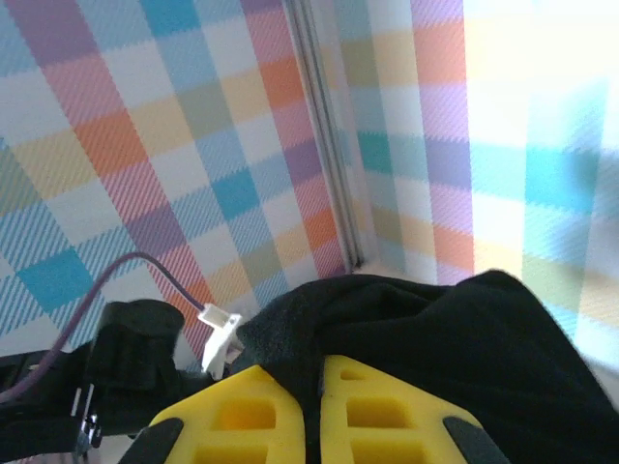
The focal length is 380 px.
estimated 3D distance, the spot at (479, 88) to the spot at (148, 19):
52.1 cm
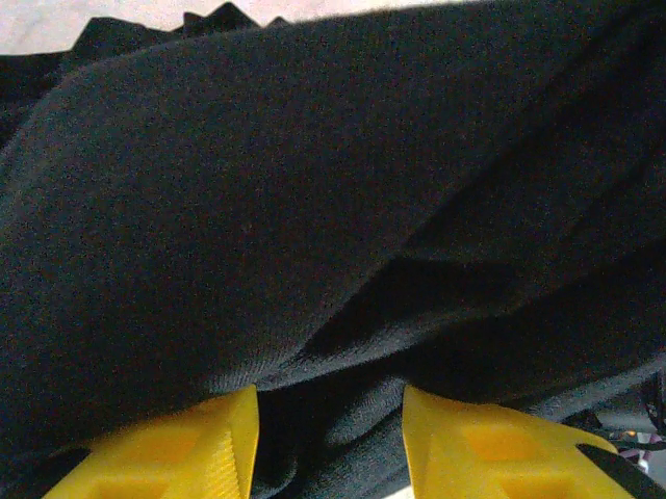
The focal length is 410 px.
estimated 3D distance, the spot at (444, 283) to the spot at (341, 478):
6.2 cm
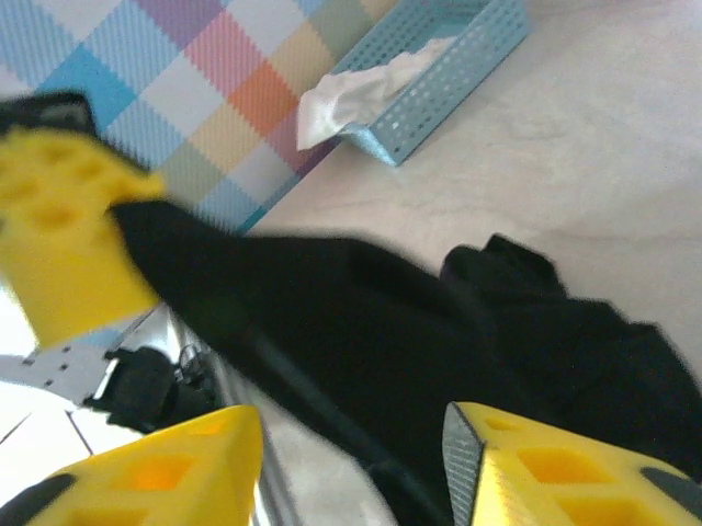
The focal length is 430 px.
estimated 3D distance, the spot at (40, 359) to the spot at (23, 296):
39.7 cm
